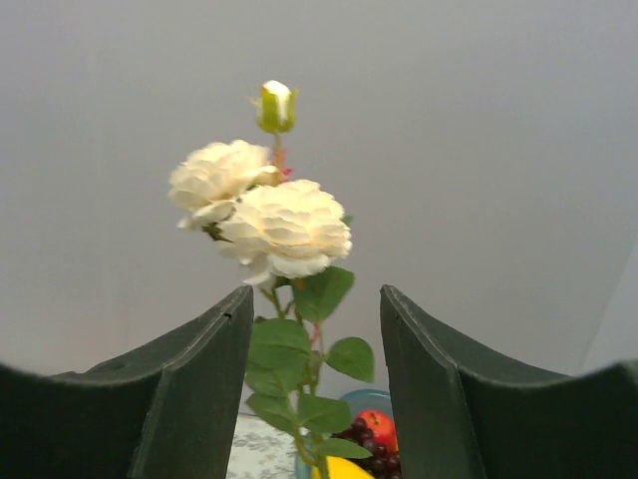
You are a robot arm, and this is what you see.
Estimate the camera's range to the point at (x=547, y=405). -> 4.5 cm
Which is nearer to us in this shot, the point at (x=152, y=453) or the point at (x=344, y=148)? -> The point at (x=152, y=453)
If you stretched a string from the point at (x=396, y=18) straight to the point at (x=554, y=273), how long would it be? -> 42.4 cm
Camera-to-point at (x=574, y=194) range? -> 53.3 cm
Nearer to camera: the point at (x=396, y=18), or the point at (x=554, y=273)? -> The point at (x=396, y=18)
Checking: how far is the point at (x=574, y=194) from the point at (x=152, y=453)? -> 61.2 cm
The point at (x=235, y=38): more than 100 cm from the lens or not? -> No
